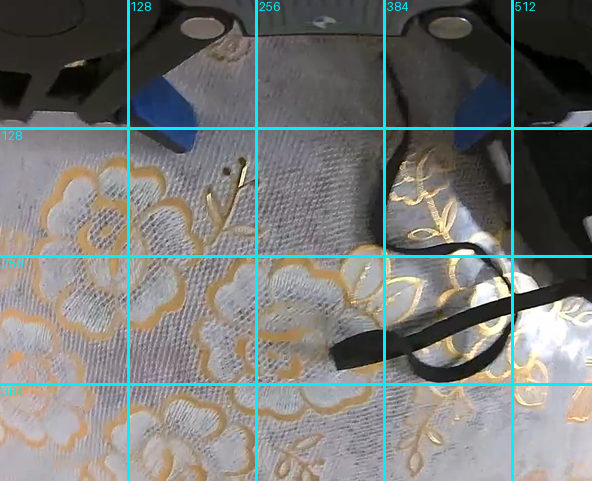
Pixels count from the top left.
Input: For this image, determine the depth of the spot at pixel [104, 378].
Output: 0.149 m
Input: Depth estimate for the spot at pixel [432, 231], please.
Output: 0.155 m
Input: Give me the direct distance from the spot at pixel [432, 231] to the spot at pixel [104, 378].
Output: 0.140 m
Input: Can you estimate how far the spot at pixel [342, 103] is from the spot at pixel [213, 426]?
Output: 0.133 m
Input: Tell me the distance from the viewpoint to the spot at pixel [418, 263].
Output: 0.155 m
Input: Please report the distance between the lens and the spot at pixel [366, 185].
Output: 0.151 m
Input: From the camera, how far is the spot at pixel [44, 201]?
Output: 0.142 m
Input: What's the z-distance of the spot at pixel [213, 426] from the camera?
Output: 0.154 m
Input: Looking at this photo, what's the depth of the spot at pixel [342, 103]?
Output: 0.148 m
